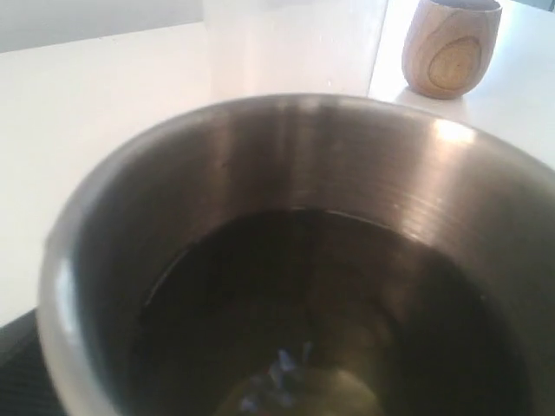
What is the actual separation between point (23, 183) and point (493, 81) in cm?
44.5

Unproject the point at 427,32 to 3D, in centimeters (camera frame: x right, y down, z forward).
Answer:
(13.2, -13.7, 37.7)

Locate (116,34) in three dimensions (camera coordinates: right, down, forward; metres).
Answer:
(-0.178, -0.173, 0.482)

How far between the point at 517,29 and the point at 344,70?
0.52 meters

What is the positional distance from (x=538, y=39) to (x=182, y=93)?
50.9 centimetres

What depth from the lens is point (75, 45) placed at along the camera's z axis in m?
0.45

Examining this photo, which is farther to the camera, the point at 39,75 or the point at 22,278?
the point at 39,75

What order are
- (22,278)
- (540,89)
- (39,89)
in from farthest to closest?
(540,89), (39,89), (22,278)

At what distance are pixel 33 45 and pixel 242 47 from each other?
0.32m

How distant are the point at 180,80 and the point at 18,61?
0.504 feet

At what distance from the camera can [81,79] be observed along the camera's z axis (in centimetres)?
38.3

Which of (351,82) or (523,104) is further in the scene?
(523,104)

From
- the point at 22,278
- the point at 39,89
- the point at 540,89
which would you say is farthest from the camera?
the point at 540,89

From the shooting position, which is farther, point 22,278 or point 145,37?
point 145,37

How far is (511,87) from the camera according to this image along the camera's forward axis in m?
0.45

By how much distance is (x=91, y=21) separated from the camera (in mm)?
457

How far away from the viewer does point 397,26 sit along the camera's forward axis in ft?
1.95

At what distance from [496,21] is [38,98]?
15.24 inches

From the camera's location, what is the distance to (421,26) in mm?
381

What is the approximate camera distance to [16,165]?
27.7 cm

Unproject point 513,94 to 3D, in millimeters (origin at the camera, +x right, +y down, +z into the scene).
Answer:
(239, -95, 433)

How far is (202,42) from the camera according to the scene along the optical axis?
478 mm

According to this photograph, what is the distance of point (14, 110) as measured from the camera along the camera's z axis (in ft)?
1.09
